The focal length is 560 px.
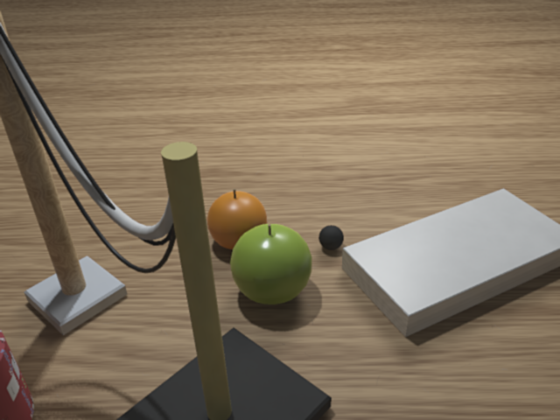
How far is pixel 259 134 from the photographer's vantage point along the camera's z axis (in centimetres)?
77.4

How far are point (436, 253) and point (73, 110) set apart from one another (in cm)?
59.5

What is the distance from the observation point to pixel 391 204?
24.86 inches

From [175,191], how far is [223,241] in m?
0.269

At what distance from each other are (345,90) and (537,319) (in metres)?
0.500

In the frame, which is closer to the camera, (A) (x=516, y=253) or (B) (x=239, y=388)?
(B) (x=239, y=388)

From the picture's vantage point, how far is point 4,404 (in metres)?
0.380

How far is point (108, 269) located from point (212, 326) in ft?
0.820

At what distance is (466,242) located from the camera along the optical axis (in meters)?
0.532

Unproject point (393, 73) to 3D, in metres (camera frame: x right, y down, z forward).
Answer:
(0.187, -0.224, 0.930)

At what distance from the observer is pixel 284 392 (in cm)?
41.7

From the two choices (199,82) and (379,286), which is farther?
(199,82)

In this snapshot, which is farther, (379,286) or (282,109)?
(282,109)

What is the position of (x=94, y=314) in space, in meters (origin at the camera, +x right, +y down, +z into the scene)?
(-0.166, 0.093, 0.503)

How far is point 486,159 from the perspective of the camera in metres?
0.703

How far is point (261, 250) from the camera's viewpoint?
1.556ft

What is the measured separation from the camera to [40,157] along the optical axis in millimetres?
430
